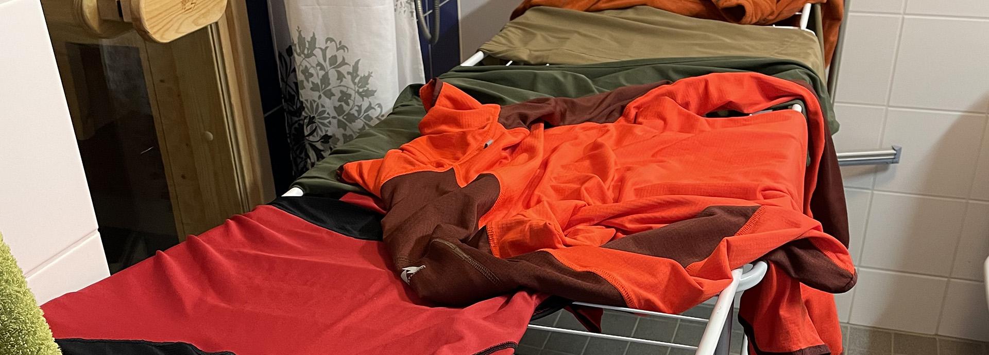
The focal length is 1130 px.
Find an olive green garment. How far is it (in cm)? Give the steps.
Location: (530, 89)
Opposite edges: (293, 184), (803, 65)
Apparent size = √((803 − 293)² + (184 − 65)²) = 524 px
True size ≈ 58.0 cm
Distance = focal length × true size ÷ apparent size = 1130 × 58.0 ÷ 524 = 125.1 cm
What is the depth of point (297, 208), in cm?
104.3
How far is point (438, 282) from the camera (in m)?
0.92
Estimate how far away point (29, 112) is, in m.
0.79
